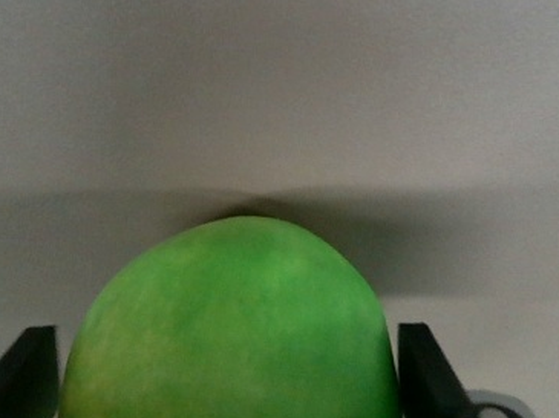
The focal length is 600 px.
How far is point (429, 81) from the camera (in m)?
0.138
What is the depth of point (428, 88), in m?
0.138
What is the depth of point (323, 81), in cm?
13.9
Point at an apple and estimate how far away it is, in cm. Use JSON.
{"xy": [230, 360], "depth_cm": 11.4}
